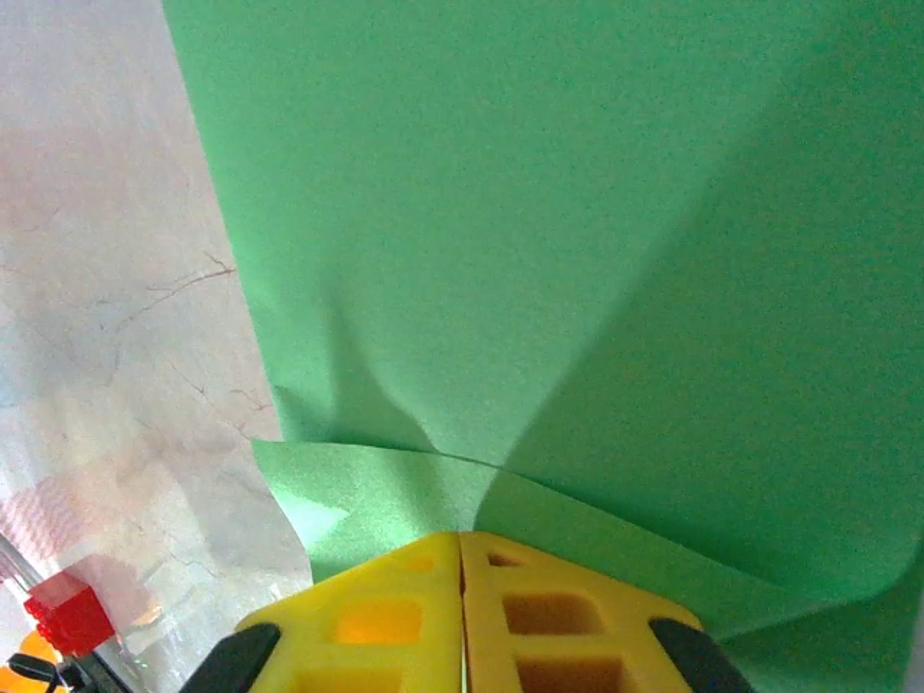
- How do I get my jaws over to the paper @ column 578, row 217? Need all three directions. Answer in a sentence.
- The displacement from the fingertips to the paper @ column 578, row 217 in the end-effector frame is 12 mm to the right, 58 mm up and 7 mm back.
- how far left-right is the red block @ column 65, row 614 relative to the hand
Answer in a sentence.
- The side offset from the fingertips to the red block @ column 65, row 614 works out to 209 mm to the left.
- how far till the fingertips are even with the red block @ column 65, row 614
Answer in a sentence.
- For the fingertips to be even with the red block @ column 65, row 614, the arm must advance 136 mm.
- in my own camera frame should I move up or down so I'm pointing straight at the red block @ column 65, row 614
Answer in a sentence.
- As shown by the wrist cam, the gripper reaches the red block @ column 65, row 614 in aim by moving down.
